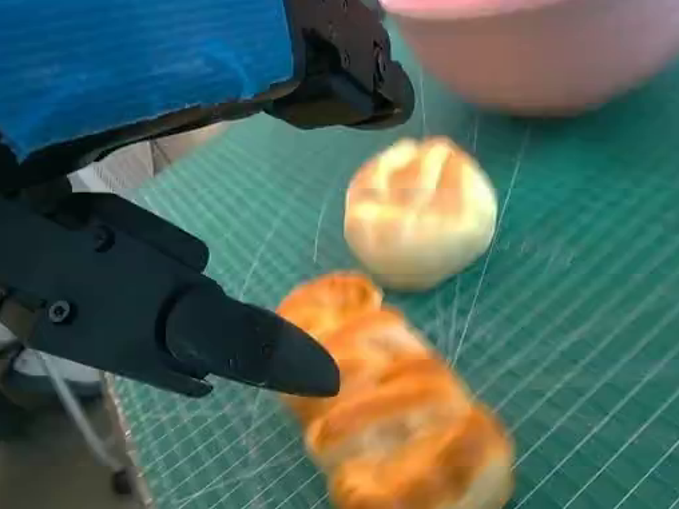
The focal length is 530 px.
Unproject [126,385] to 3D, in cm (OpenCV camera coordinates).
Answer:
(-11.7, 7.2, 28.3)

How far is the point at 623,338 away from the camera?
0.213 meters

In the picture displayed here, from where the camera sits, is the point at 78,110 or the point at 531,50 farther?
the point at 531,50

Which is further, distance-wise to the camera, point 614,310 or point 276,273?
point 276,273

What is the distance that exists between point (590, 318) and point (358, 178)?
12.7 cm

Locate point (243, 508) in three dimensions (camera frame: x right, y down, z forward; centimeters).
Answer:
(-3.9, 10.2, 21.2)

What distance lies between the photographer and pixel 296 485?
0.212 m

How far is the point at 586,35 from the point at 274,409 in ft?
0.747

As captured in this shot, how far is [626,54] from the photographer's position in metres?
0.261

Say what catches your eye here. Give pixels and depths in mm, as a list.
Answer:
- bun (421,211): 249 mm
- loaf (394,433): 169 mm

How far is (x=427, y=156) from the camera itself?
0.263 m

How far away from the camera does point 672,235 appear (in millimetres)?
240

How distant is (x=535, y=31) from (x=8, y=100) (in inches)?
9.96

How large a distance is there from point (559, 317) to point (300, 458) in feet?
0.408

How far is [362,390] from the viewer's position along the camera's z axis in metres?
0.178

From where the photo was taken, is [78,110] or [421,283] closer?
[78,110]

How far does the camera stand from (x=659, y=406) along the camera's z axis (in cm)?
19.1

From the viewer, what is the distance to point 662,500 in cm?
17.1
